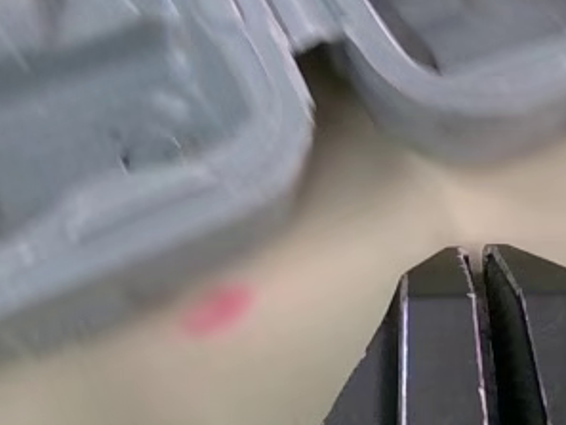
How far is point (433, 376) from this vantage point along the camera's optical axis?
6.7cm

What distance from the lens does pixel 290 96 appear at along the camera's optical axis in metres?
0.09

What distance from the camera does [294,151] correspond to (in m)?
0.09

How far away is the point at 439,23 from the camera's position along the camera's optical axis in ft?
0.35

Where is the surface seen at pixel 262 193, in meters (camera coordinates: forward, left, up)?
(0.085, 0.002, 0.002)

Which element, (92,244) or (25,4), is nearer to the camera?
(92,244)

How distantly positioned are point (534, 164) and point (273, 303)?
4.2 centimetres

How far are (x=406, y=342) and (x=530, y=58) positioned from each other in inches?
1.75

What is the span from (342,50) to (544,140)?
0.103 feet

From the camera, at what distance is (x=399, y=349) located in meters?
0.07

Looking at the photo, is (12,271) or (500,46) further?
(500,46)

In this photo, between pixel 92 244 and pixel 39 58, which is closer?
pixel 92 244

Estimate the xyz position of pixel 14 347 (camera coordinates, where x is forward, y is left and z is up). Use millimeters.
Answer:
(89, 30, -15)

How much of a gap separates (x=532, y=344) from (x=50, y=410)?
5.6 centimetres

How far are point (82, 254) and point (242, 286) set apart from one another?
22mm

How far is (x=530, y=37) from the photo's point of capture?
0.11 metres

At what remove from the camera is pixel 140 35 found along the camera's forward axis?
0.344 feet

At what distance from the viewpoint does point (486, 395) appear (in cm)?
6.4

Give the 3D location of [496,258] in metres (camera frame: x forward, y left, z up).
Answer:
(0.091, -0.027, -0.006)

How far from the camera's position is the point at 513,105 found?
91 millimetres
